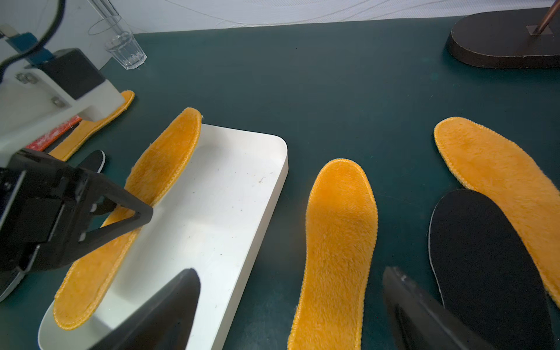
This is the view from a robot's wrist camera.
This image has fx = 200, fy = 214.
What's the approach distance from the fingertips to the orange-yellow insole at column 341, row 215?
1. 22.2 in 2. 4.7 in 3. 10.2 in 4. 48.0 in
2. 4.7 in
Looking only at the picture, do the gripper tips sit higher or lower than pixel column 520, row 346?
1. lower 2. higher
2. higher
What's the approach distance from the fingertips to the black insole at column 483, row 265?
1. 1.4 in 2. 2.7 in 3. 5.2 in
2. 2.7 in
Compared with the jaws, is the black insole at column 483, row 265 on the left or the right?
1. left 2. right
2. right
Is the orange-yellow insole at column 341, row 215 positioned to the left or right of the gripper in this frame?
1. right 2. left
1. right
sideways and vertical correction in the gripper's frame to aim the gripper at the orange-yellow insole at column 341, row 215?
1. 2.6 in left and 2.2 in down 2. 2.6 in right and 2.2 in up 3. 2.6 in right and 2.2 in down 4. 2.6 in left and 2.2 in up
3. 2.6 in right and 2.2 in down
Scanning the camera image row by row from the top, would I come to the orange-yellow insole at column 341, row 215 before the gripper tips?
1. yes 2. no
1. yes
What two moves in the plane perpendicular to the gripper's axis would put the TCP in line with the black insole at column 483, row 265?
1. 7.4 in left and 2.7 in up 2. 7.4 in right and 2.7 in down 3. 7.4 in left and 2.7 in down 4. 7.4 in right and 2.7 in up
2. 7.4 in right and 2.7 in down
